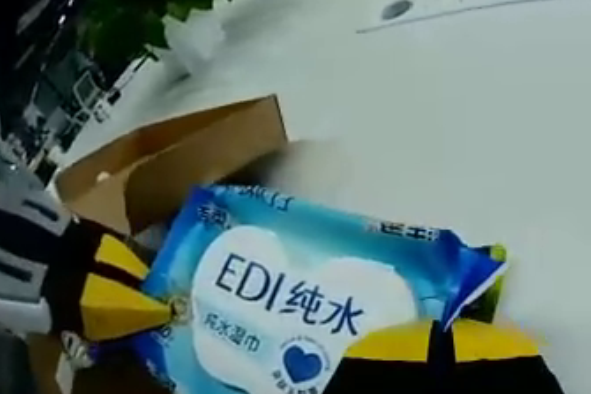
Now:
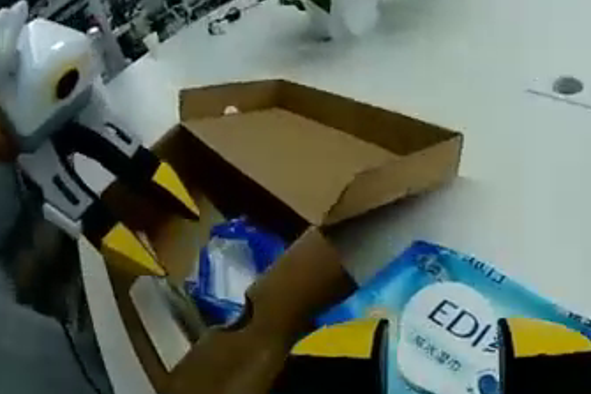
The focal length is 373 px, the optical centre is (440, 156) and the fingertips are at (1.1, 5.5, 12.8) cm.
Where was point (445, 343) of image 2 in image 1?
[239, 315]
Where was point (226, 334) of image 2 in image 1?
[92, 376]
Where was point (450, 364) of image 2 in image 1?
[248, 343]
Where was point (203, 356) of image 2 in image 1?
out of view
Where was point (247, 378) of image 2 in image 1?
out of view
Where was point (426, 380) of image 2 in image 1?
[229, 373]
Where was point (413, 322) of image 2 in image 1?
[203, 296]
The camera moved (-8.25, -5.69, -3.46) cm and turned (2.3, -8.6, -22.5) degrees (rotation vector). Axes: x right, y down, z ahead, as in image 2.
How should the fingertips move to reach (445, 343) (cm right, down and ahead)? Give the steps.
Same point in image 1: (239, 315)
Lens distortion: too large to triangulate
Depth by eye ≈ 19.3 cm
Right of the camera ≈ 0.3 cm
Down from the camera ≈ 10.6 cm
Offset = (right, down, depth) - fingertips = (0.3, 10.6, 19.3) - (1.1, 5.5, 12.8) = (-0.8, 5.1, 6.5) cm
Between the fingers? no
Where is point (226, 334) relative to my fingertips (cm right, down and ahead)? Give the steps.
Same point in image 1: (92, 376)
Lens distortion: too large to triangulate
Depth by eye ≈ 16.9 cm
Right of the camera ≈ -12.2 cm
Down from the camera ≈ 10.1 cm
Offset = (right, down, depth) - fingertips = (-12.2, 10.1, 16.9) - (1.1, 5.5, 12.8) = (-13.3, 4.6, 4.1) cm
Between the fingers? no
